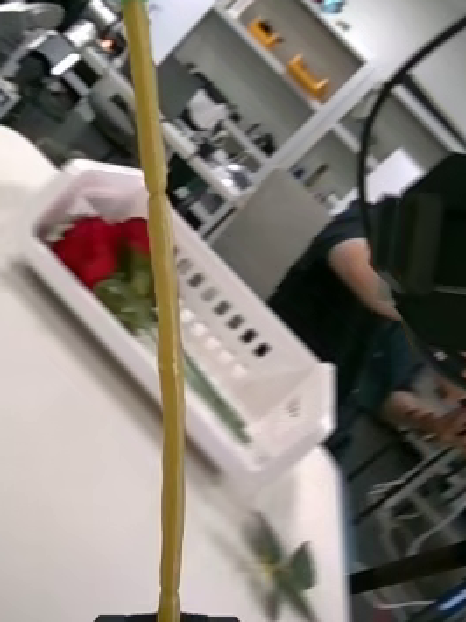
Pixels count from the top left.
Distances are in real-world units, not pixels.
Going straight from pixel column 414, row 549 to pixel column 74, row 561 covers 3.7 m.
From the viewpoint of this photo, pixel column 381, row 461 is 4.3 m away.
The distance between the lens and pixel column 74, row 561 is 0.4 m.
